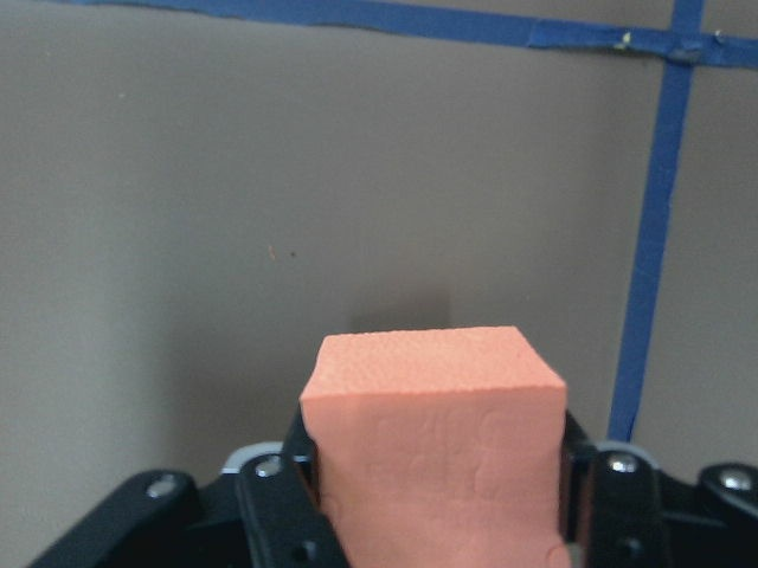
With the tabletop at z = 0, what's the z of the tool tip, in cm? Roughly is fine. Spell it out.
Four centimetres
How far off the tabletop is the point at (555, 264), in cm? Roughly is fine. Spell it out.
Zero centimetres
